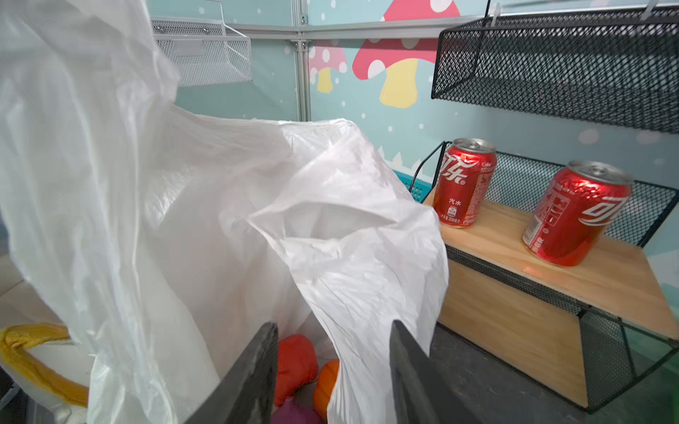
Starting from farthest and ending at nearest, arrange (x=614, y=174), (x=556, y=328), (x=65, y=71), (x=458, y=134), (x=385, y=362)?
(x=458, y=134) > (x=556, y=328) > (x=614, y=174) > (x=385, y=362) > (x=65, y=71)

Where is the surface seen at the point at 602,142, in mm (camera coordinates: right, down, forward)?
(418, -88, 369)

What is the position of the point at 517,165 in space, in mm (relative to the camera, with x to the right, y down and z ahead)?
(355, -67, 458)

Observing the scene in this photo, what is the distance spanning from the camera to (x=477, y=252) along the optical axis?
12.79 inches

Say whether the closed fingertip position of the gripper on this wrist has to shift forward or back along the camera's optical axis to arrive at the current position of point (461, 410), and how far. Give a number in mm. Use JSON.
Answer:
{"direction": "back", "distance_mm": 38}

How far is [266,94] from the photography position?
747 mm

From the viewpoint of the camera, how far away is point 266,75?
0.72 metres

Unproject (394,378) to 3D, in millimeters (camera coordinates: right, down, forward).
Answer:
(22, 60, 86)

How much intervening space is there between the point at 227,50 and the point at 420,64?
44.5 cm

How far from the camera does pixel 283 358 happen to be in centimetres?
26.7

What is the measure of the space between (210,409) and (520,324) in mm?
512

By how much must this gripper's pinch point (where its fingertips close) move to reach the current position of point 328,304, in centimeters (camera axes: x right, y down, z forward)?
(-0.2, 0.8, 5.1)

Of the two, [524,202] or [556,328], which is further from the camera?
[524,202]

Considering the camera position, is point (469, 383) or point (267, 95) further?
point (267, 95)

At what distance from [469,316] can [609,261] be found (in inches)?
7.81

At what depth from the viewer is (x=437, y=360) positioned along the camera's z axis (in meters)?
0.37

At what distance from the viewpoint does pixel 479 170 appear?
306 millimetres

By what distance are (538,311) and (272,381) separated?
526mm

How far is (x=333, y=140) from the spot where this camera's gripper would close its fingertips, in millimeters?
182

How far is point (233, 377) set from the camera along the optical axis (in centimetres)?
6.6

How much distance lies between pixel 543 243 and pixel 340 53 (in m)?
0.63

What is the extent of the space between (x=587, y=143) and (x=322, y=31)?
2.058 ft

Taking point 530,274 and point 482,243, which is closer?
point 530,274

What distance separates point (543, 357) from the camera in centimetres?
36.3

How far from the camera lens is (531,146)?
43.4 cm

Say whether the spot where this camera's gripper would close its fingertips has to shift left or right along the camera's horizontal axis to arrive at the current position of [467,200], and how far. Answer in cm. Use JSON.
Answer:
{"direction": "right", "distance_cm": 18.6}

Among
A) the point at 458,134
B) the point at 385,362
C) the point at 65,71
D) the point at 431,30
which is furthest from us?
the point at 458,134
